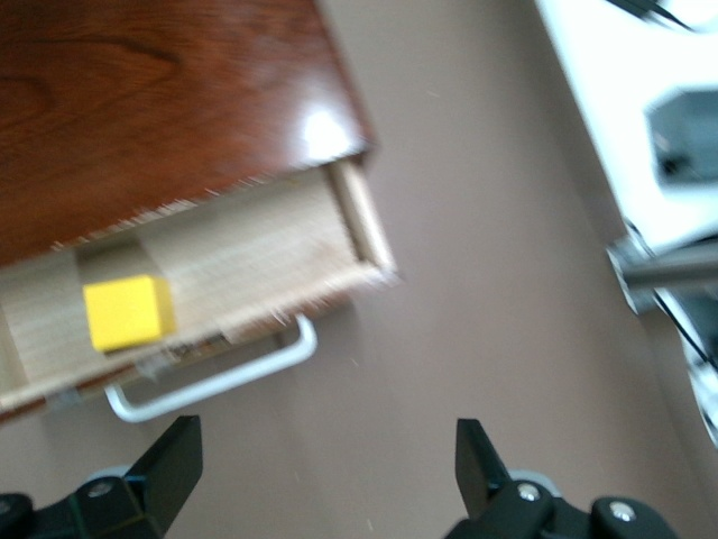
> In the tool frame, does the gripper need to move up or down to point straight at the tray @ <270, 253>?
Shift up.
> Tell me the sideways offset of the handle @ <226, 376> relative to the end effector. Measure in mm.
142 millimeters left, roughly.
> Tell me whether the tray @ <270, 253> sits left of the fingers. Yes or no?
yes
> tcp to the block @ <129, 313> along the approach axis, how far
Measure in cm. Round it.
About 16 centimeters.
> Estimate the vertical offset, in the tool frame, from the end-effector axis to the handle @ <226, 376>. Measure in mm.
It's 100 millimeters down in the gripper's frame.
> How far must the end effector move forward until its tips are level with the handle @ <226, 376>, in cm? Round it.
33 centimeters more.
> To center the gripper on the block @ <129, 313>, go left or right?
For the block @ <129, 313>, it's left.
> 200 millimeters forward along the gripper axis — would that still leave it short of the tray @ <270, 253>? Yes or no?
yes
